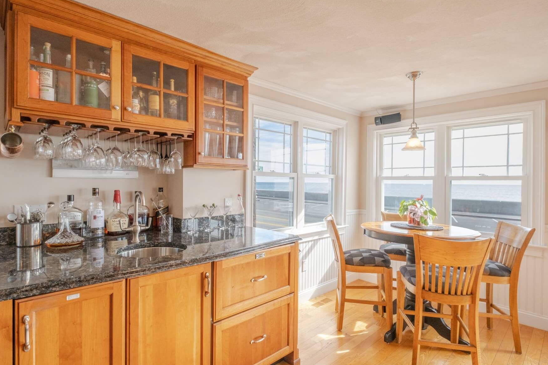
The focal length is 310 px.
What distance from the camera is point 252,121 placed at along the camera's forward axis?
2.92 m

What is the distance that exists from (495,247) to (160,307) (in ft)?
9.46

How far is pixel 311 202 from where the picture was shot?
3.74 metres

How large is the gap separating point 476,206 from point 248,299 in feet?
9.16

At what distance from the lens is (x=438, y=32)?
1.97m

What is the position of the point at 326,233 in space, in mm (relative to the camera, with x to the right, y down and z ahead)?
(617, 604, 3719)

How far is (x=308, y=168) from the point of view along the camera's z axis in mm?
3679

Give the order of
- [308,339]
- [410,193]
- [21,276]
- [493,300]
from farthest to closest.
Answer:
[410,193] > [493,300] > [308,339] > [21,276]

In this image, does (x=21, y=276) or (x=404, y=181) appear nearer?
(x=21, y=276)

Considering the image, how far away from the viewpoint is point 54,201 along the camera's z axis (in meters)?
1.98

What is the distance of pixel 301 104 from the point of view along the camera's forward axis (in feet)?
11.3

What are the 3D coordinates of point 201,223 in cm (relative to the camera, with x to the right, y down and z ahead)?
(-59, 33, 254)

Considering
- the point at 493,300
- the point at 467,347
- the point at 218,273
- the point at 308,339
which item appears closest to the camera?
the point at 218,273

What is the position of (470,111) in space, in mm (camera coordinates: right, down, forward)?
(2076, -756, 3364)

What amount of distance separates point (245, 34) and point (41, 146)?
1.37 meters

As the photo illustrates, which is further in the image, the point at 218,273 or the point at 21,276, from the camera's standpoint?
the point at 218,273

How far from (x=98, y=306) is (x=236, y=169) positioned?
141 centimetres

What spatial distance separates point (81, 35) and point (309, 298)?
3.15 metres

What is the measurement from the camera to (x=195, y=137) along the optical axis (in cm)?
224

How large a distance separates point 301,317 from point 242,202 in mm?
1282

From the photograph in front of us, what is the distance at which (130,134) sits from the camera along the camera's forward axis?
2.06 meters

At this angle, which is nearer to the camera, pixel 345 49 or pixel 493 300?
pixel 345 49

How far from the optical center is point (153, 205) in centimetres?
249
